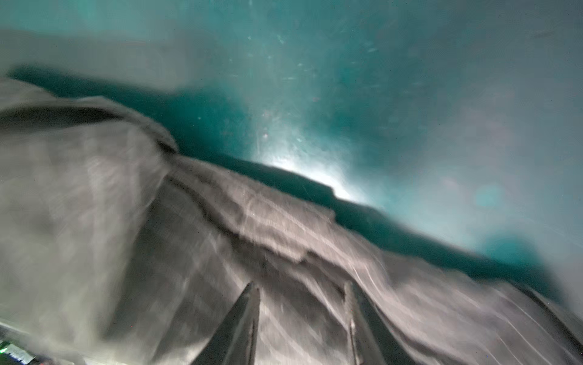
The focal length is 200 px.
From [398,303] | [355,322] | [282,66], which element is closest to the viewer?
[355,322]

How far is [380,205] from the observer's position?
126mm

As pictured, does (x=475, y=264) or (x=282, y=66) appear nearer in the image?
(x=282, y=66)

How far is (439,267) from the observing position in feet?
0.434

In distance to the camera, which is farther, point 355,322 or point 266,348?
point 266,348

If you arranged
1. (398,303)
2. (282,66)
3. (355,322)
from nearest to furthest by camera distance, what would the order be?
1. (355,322)
2. (282,66)
3. (398,303)

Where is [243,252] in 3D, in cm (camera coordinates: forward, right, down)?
(12.9, -3.2, 4.4)

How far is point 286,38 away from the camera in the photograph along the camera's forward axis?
9.9 cm

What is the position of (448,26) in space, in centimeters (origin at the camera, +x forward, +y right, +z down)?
(8.7, 6.6, -6.1)

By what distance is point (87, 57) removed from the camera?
120 mm

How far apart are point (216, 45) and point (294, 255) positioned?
0.122 m

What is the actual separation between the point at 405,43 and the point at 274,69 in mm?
62

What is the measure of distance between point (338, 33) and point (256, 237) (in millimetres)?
113

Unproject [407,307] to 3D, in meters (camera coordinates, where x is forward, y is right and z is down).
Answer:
(0.125, 0.069, 0.074)

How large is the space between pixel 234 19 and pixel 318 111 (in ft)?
0.191

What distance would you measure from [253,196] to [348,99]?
7.3cm

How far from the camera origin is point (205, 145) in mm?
130

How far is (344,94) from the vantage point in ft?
0.343

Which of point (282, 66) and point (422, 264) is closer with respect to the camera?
point (282, 66)

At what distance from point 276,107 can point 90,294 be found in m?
0.104

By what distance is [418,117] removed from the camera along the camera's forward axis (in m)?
0.103

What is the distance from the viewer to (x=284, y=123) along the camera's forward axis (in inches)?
4.55

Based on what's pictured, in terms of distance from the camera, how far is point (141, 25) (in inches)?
4.24
